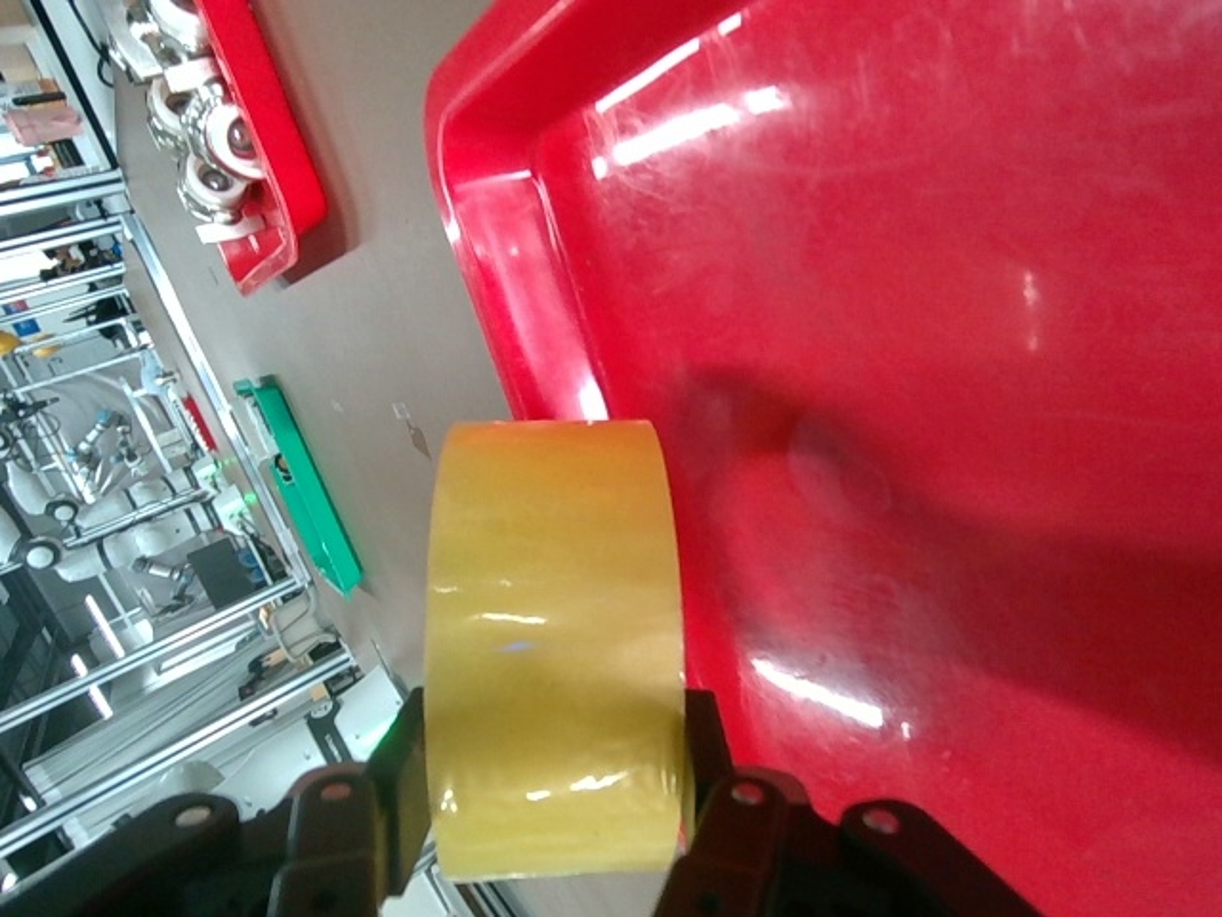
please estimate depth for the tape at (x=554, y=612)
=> About 141 mm
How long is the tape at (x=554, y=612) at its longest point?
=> About 95 mm
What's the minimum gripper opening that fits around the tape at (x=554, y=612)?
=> About 49 mm
